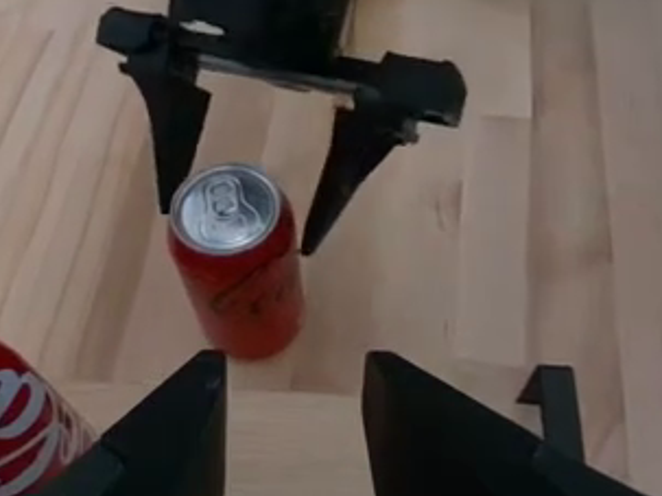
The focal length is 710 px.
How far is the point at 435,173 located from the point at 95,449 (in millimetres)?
442

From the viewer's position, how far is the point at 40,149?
0.517 metres

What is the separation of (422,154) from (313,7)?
0.214 meters

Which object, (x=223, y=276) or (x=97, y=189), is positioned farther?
(x=97, y=189)

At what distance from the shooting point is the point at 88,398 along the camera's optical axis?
0.273m

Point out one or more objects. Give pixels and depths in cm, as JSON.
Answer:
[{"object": "can", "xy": [232, 258], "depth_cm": 33.4}]

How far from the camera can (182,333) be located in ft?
1.424

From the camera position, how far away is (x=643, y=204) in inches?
18.90

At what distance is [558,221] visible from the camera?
1.554 feet

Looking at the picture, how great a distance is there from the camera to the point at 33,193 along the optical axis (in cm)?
49.4

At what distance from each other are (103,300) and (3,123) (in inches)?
7.56

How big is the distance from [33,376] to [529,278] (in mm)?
349

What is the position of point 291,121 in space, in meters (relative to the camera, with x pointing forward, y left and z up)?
(0.525, 0.030, 0.093)

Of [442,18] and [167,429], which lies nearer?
[167,429]

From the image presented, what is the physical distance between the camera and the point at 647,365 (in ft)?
1.387

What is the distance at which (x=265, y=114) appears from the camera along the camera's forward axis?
0.529 m

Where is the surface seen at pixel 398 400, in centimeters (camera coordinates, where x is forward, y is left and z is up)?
(8.9, -0.8, -1.9)

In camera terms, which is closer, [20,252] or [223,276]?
[223,276]
